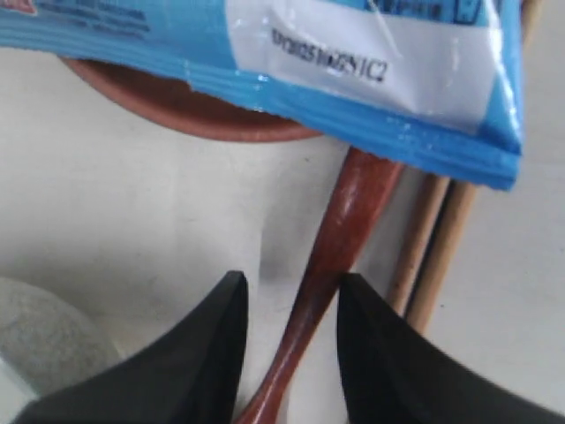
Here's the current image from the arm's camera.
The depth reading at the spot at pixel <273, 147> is 13.2 cm.
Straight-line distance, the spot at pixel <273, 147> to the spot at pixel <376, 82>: 6.5 cm.
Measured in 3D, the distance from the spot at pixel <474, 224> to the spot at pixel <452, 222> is 0.6 cm.
